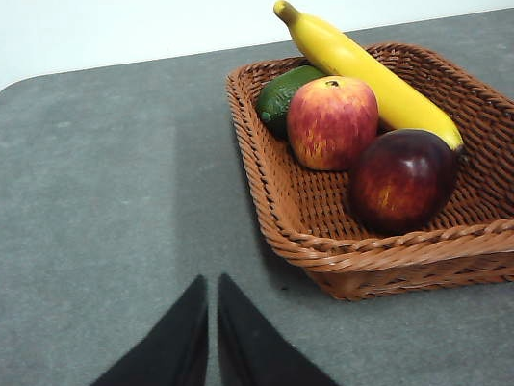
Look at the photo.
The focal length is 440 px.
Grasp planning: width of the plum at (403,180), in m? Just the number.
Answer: 0.069
